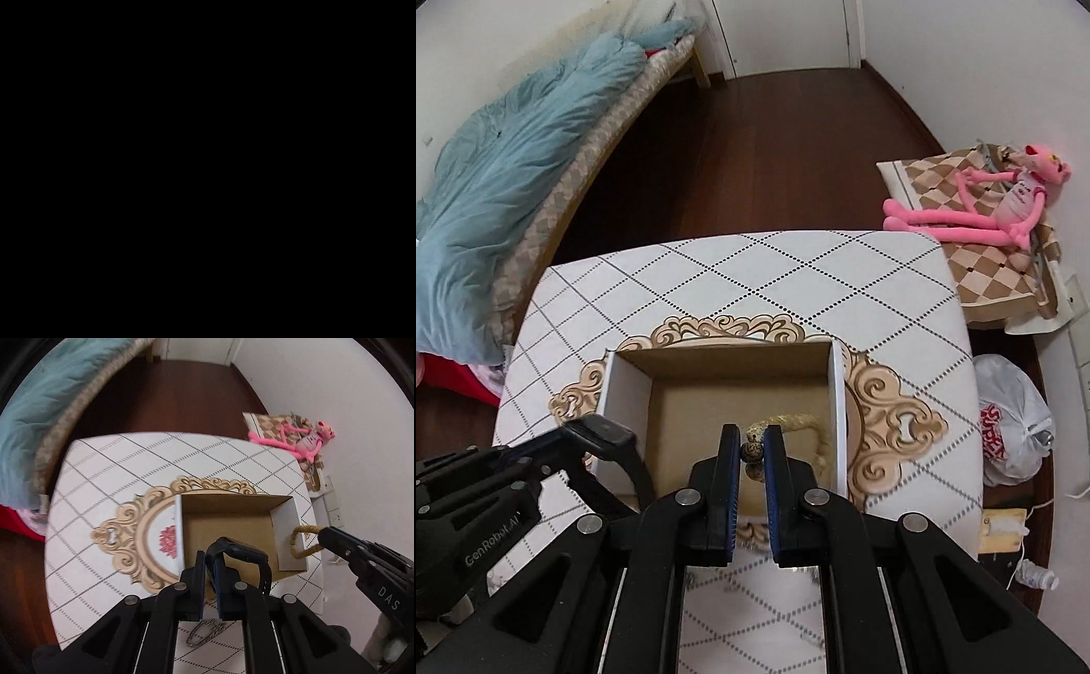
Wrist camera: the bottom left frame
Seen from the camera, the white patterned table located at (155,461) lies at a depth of 0.267m.
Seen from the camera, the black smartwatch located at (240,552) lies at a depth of 0.107m.
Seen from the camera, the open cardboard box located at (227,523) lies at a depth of 0.257m.
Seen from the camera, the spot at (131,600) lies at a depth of 0.067m.
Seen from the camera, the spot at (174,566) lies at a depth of 0.222m.
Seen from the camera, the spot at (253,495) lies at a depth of 0.209m.
